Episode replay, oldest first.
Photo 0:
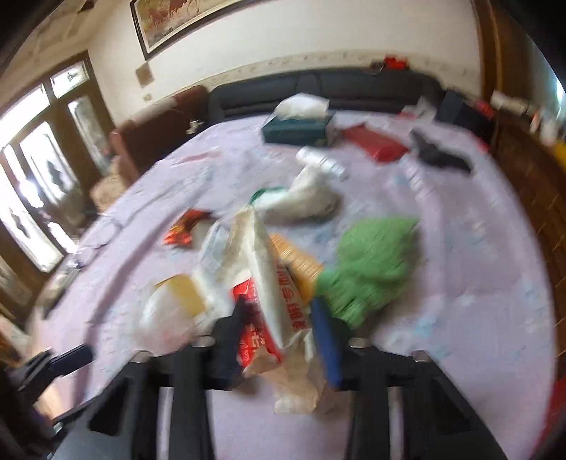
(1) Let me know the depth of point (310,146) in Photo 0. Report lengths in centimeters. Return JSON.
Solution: {"value_cm": 38.9}
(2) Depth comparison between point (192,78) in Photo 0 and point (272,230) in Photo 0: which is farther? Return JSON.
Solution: {"value": "point (192,78) in Photo 0"}
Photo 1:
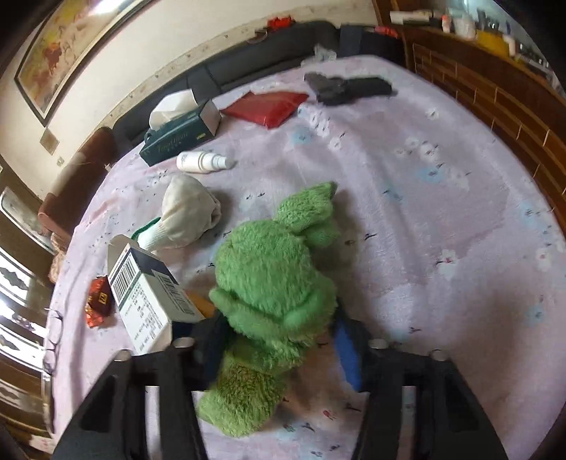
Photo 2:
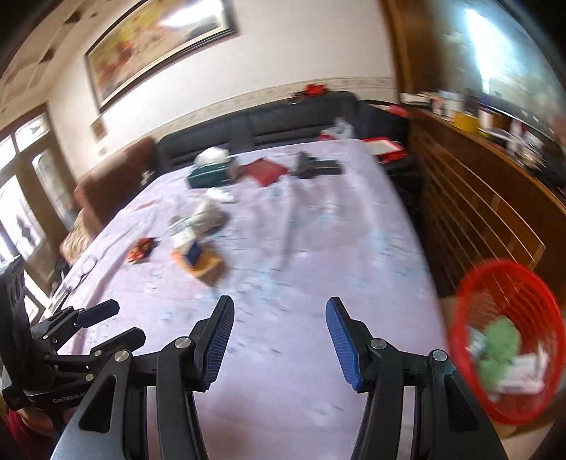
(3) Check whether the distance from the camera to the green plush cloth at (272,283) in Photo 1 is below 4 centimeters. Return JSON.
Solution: {"value": false}
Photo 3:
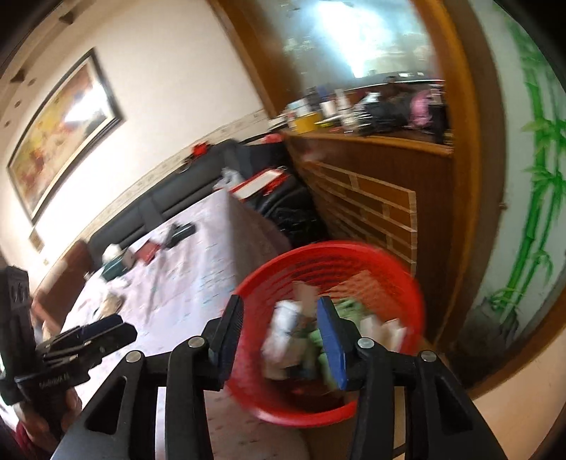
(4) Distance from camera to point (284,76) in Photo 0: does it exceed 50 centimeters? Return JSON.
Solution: {"value": true}
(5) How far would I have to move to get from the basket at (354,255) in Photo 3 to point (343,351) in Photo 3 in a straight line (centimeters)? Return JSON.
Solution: {"value_cm": 18.8}
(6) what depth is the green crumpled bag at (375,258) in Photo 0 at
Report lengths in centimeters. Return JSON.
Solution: {"value_cm": 14.4}
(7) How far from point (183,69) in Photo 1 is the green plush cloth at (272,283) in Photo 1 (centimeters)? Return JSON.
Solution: {"value_cm": 172.0}
